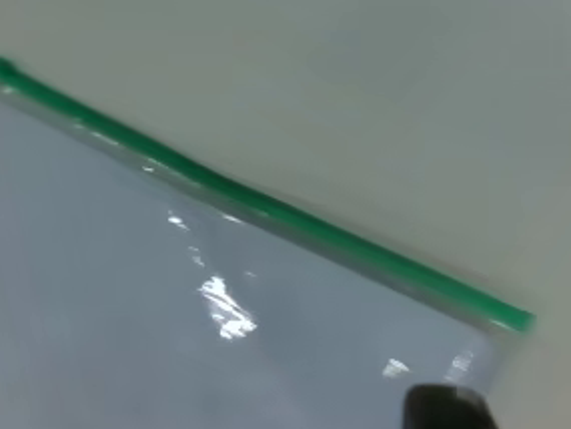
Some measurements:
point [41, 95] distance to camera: 0.642 meters.
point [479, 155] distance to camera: 0.616 meters.
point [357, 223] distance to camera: 0.606 meters.
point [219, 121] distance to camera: 0.630 meters.
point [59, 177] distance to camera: 0.623 meters.
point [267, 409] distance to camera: 0.574 meters.
